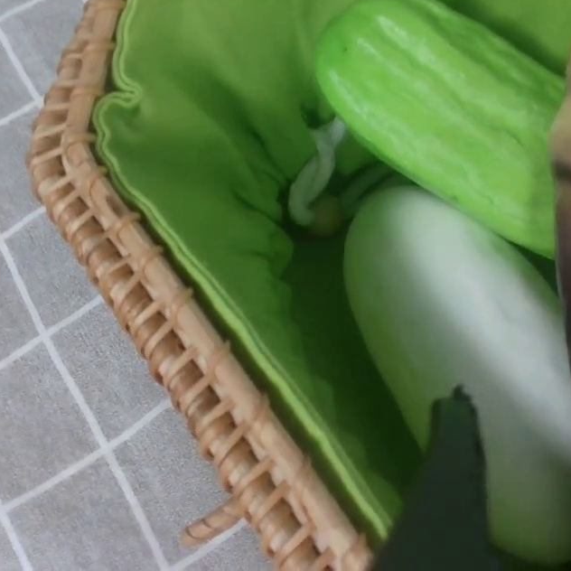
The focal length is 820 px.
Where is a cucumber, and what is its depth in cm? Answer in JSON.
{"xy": [446, 102], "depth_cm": 23.7}
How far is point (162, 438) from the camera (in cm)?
30.2
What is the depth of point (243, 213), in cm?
24.7
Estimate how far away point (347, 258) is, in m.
0.256
